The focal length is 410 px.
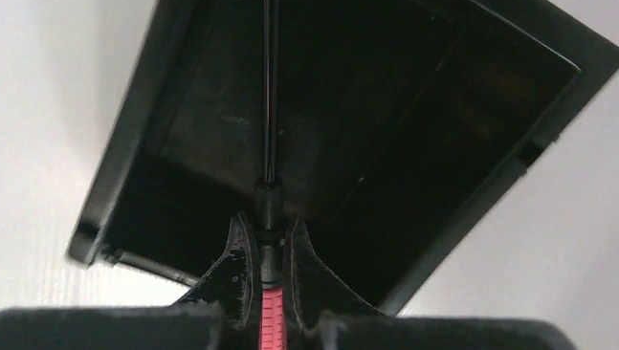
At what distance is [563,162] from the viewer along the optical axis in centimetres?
22.9

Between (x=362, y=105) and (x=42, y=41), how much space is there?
150 mm

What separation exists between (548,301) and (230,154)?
230 mm

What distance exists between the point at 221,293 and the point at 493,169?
9.7 centimetres

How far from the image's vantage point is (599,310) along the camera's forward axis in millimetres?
288

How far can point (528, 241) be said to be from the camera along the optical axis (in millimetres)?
254

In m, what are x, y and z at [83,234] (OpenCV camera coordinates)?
(-0.085, 0.023, 0.149)

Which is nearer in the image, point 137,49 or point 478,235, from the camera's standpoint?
point 137,49

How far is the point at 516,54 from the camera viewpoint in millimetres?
135

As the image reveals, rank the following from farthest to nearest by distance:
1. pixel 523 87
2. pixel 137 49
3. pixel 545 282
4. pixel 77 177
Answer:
1. pixel 545 282
2. pixel 77 177
3. pixel 137 49
4. pixel 523 87

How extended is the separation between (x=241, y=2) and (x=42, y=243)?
7.10 inches

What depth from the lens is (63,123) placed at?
197 mm

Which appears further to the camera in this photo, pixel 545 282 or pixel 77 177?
pixel 545 282

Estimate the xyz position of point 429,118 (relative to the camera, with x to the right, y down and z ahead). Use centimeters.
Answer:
(5.2, -2.5, 18.4)

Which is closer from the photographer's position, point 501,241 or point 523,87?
point 523,87

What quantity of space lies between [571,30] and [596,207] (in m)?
0.171

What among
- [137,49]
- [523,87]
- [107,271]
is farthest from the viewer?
[107,271]

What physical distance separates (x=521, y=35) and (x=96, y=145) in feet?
0.625

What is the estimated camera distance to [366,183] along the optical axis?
0.696 ft

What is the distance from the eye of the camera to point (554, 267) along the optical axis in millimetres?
266

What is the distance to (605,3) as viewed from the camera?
19.0 cm

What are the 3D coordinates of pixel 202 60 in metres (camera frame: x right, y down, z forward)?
(-0.049, -0.052, 0.186)

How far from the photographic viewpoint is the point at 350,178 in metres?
0.218
